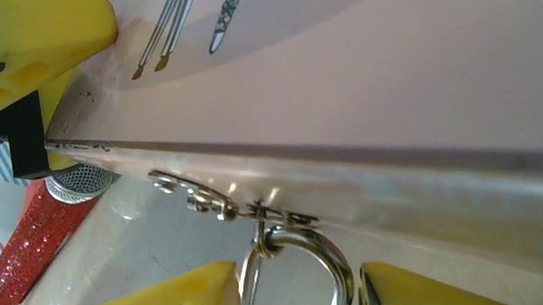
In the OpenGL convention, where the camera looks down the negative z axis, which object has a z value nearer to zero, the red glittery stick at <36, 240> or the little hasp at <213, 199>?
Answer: the little hasp
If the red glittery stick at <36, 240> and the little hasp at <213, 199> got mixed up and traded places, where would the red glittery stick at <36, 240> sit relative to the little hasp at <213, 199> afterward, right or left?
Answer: right
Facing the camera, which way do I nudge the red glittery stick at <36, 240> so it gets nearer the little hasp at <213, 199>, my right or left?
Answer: left
